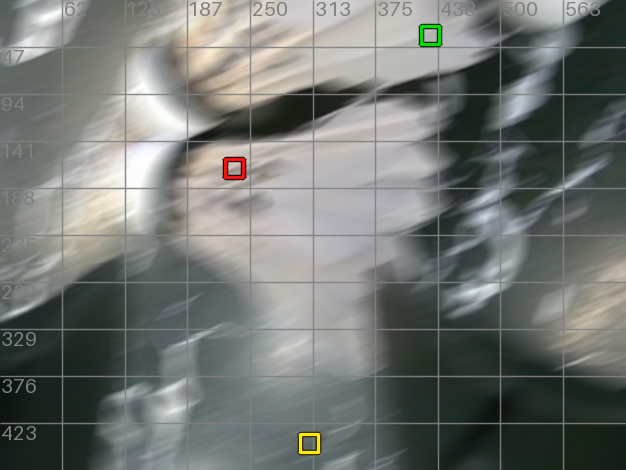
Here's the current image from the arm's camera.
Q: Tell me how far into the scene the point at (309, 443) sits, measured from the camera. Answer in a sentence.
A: The point at (309, 443) sits about 20.9 cm away.
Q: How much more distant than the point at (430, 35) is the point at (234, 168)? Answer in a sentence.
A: The point at (234, 168) is 2.6 cm farther back.
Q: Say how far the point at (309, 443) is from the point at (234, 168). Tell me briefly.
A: About 10.4 cm apart.
